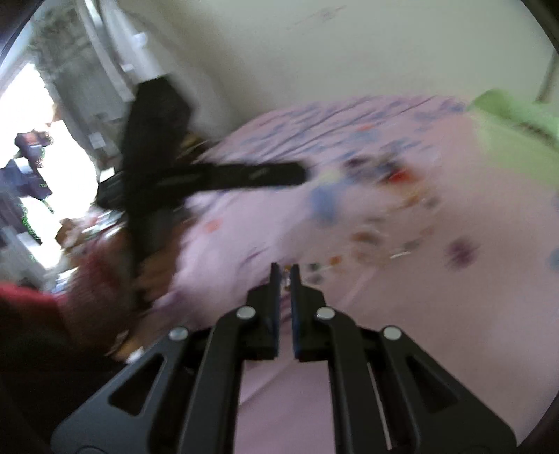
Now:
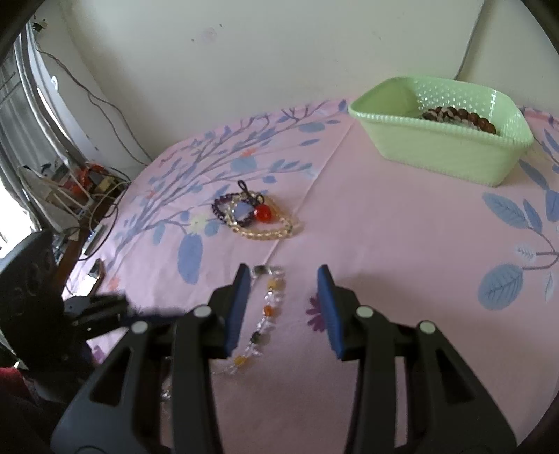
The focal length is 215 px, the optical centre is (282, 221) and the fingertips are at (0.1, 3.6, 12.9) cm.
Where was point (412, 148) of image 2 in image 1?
[509, 151]
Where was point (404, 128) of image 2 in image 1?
[508, 134]
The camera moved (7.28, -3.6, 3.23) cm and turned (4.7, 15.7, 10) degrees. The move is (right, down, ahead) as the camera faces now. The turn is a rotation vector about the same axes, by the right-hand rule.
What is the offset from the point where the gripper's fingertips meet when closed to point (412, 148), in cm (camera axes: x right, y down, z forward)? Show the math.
In image 1: (509, 151)
Lens distortion: too large to triangulate
Depth by eye ≈ 14.8 cm
Right of the camera ≈ 10.8 cm
Down from the camera ≈ -6.1 cm
From the fingertips = (right, down, depth) − fingertips = (10.8, -6.1, 14.8) − (0.1, 3.6, 12.9) = (10.7, -9.7, 1.9) cm
Between the fingers? no
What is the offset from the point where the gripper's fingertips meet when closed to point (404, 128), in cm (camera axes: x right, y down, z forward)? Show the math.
In image 1: (508, 134)
Lens distortion: too large to triangulate
Depth by eye ≈ 13.5 cm
Right of the camera ≈ 9.4 cm
Down from the camera ≈ -7.1 cm
From the fingertips = (right, down, depth) − fingertips = (9.4, -7.1, 13.5) − (0.1, 3.6, 12.9) = (9.3, -10.7, 0.6) cm
Between the fingers? no
